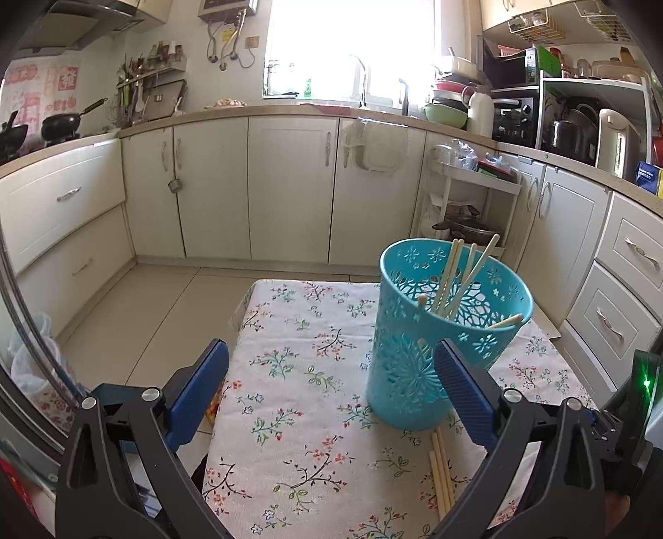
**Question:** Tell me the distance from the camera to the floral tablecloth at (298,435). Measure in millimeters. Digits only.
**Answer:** 200

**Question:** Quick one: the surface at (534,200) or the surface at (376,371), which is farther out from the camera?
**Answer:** surface at (534,200)

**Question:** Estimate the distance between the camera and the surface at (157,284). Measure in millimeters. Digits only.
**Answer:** 1045

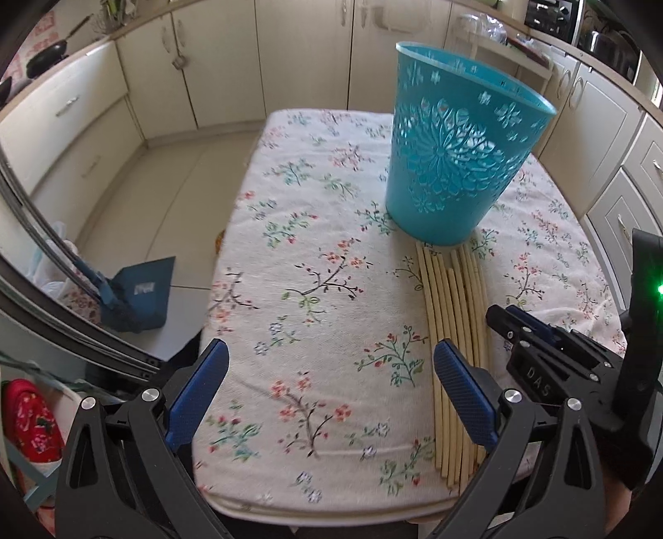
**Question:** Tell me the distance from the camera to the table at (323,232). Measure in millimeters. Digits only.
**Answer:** 225

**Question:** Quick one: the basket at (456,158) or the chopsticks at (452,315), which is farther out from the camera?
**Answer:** chopsticks

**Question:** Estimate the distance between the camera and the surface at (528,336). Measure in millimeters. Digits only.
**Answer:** 112

